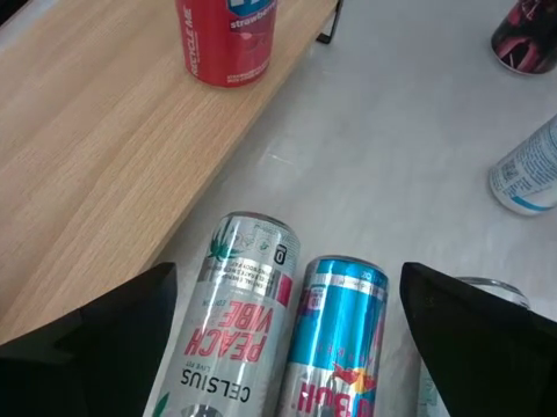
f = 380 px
In a mirror-image copy of this picture, where would the silver can at pixel <232, 313> be relative to the blue can at pixel <330, 336>: left or right?
Answer: right
From the camera's view, to catch the silver can at pixel <232, 313> before it topples sideways into the blue can at pixel <330, 336>, put the support on its left or right side?
Answer: right
